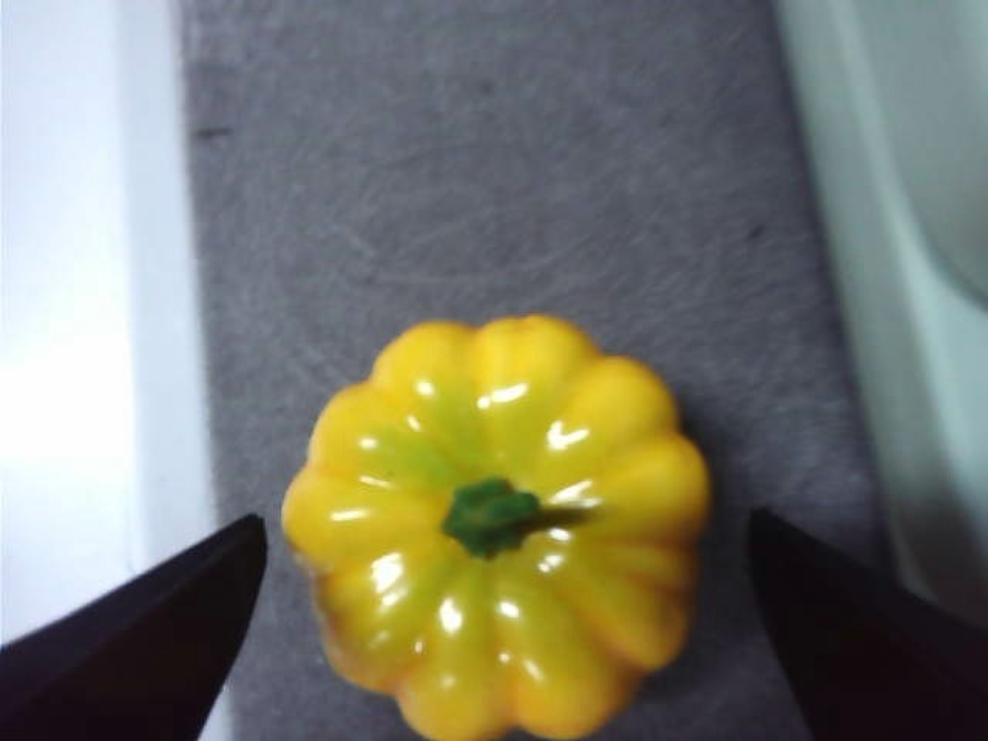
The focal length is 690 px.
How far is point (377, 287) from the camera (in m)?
0.177
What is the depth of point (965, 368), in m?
0.114
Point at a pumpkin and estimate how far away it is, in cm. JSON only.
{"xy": [494, 517], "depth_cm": 10.8}
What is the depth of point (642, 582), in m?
0.114
